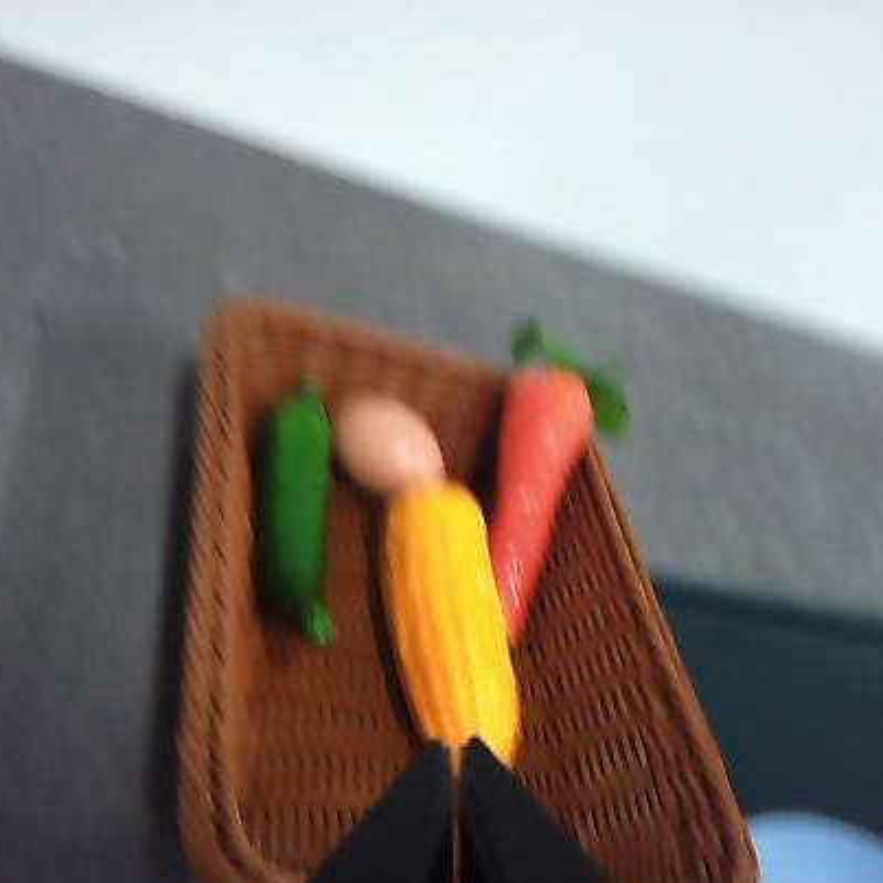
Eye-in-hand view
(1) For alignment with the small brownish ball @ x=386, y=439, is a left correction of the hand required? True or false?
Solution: True
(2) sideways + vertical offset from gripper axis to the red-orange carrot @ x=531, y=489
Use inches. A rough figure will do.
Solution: Right: 1in and down: 3in
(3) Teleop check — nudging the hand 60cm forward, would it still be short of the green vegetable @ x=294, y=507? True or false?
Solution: False
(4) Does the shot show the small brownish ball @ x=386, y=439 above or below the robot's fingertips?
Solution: Above
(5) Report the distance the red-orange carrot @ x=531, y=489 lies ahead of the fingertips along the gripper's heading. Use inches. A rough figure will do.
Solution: About 13in
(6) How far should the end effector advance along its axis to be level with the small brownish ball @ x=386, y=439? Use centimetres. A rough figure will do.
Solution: About 33cm
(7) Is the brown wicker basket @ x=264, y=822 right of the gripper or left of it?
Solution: Left
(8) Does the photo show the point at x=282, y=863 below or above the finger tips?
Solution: Below
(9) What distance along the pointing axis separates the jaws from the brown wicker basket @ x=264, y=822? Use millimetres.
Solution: About 173mm
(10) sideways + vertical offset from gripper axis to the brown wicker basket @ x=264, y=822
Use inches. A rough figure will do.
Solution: Left: 3in and down: 5in
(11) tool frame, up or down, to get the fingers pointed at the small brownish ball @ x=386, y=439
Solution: Down
